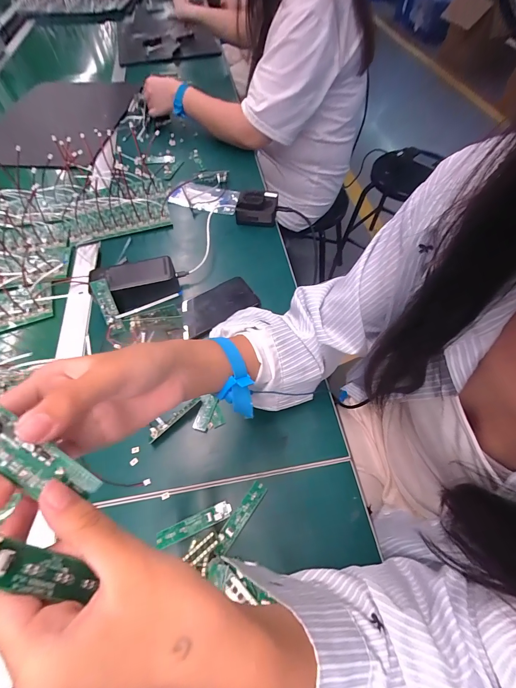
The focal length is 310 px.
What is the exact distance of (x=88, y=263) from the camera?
0.54 metres

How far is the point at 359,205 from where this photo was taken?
1.30 m

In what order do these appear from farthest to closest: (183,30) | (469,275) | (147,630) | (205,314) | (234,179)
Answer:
1. (183,30)
2. (234,179)
3. (205,314)
4. (469,275)
5. (147,630)

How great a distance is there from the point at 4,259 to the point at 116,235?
182mm

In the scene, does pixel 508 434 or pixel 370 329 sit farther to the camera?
pixel 370 329

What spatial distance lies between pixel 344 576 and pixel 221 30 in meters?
1.48

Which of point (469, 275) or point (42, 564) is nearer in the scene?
point (42, 564)

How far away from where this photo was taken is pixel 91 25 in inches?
45.98

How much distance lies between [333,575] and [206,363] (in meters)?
0.21

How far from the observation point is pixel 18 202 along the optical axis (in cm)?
59.7

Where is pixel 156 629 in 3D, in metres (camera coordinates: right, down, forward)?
(-0.042, 0.119, 0.129)

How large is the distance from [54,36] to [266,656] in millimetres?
1964

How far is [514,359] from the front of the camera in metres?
0.21

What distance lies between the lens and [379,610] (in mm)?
225

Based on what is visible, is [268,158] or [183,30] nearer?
[268,158]

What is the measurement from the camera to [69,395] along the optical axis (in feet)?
0.52

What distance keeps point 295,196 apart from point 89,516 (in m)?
0.90

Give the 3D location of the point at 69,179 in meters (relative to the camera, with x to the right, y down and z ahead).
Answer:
(-0.362, -0.316, 0.589)

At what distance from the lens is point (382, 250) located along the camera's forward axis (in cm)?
29.4

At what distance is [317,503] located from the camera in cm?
35.5

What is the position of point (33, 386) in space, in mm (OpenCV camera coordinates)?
(-133, 25, 182)

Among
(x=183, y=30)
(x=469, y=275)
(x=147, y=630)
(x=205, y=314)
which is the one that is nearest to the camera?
(x=147, y=630)

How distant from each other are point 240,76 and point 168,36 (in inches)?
11.32
